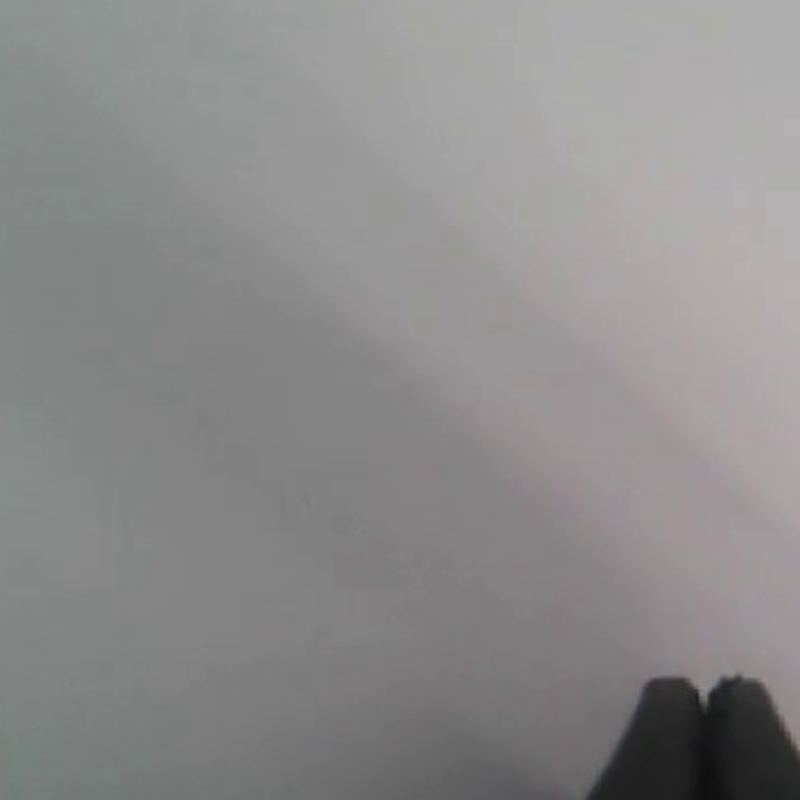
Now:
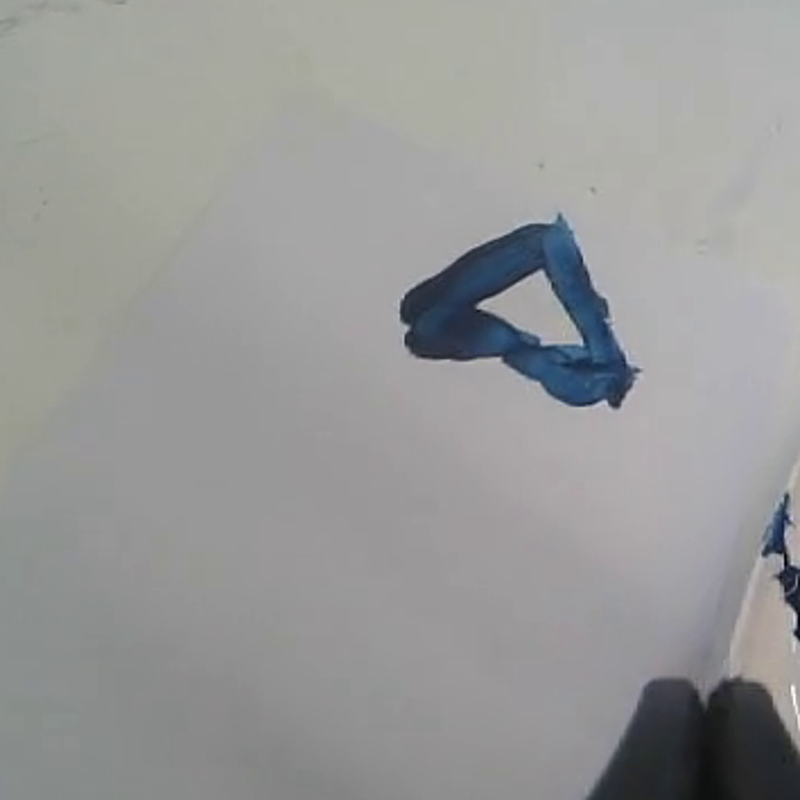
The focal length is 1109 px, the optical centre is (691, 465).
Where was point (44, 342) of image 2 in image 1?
out of view
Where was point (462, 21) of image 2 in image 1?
out of view
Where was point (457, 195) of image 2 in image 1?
out of view
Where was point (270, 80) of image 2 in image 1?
out of view
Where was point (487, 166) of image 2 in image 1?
out of view
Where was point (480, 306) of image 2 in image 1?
out of view
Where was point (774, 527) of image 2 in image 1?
out of view
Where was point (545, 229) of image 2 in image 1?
out of view
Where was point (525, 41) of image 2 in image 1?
out of view
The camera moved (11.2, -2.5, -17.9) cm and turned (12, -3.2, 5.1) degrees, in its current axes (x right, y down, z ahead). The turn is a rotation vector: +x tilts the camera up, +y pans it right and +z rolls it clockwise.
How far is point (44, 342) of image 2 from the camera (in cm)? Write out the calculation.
Match in image 1: out of view, so can't triangulate
Depth ≈ 35.2 cm
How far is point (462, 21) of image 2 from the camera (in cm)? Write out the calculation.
Match in image 1: out of view, so can't triangulate
Depth ≈ 48.6 cm
